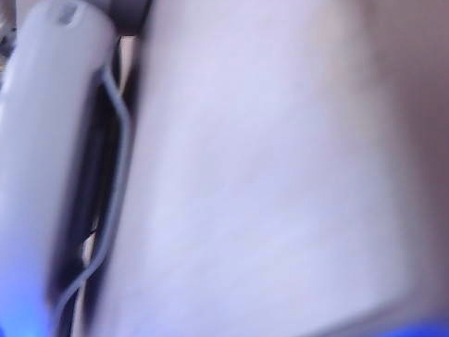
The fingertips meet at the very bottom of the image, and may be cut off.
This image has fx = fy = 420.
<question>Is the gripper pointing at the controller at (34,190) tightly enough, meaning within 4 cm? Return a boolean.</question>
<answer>false</answer>
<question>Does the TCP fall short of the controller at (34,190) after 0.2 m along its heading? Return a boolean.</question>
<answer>false</answer>
